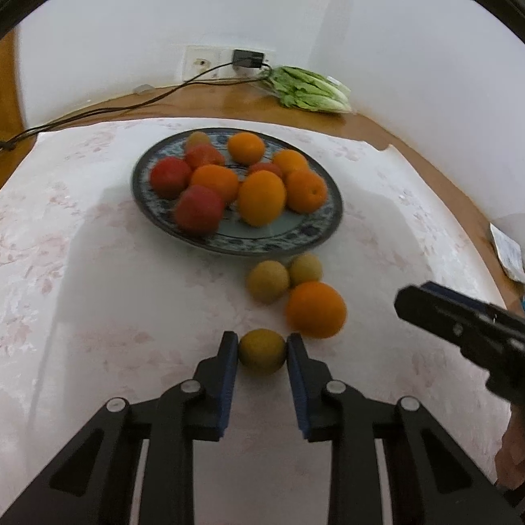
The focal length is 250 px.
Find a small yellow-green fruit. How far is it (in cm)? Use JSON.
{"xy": [261, 347], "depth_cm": 11.2}
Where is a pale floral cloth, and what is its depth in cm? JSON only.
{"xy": [75, 305], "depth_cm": 11.8}
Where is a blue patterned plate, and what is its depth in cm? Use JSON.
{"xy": [293, 234], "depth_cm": 17.9}
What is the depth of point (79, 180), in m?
0.171
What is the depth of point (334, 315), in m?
0.128
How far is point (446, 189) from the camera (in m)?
0.412
